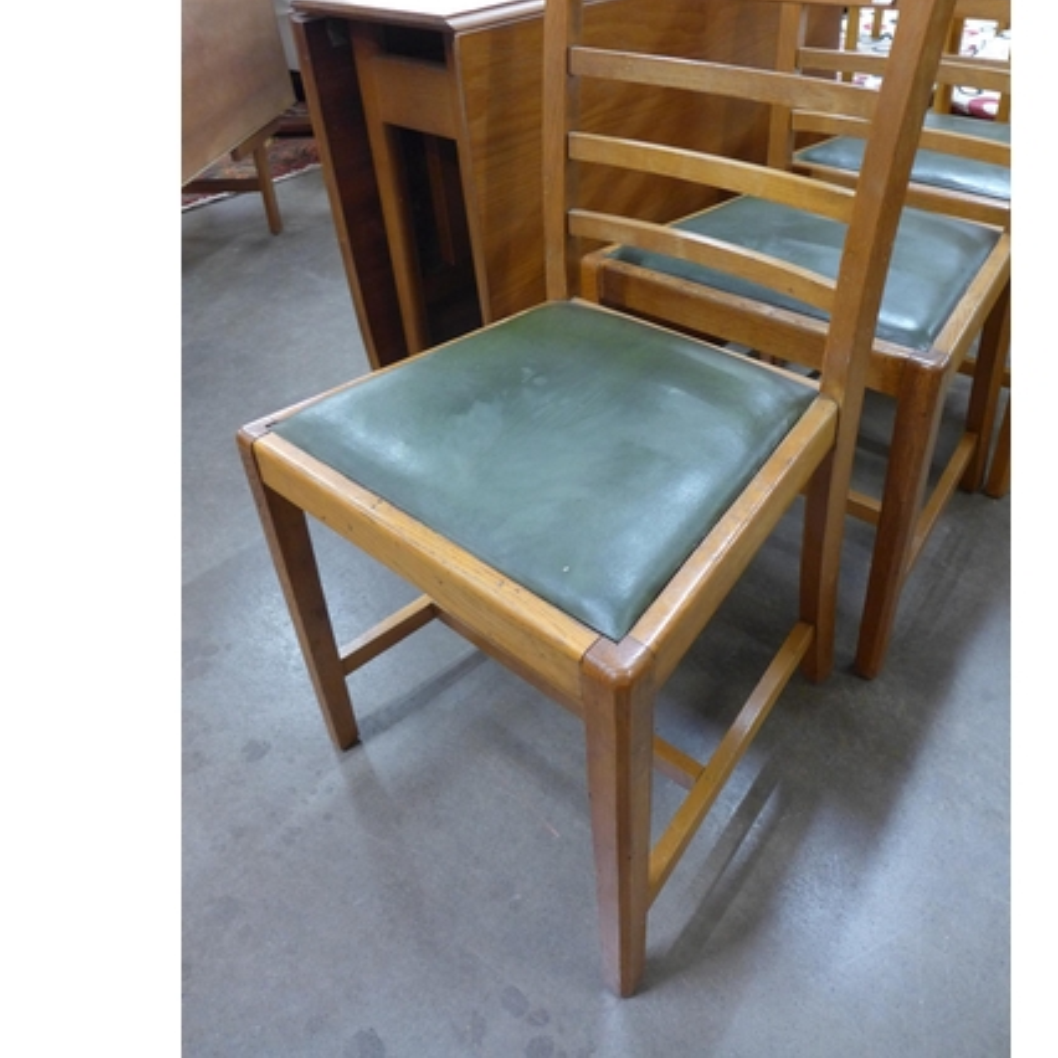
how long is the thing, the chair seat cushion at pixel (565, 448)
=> approximately 14.9 inches
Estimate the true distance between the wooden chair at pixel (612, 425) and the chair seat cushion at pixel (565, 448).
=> approximately 1.7 inches
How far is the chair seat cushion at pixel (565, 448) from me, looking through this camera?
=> approximately 32.3 inches
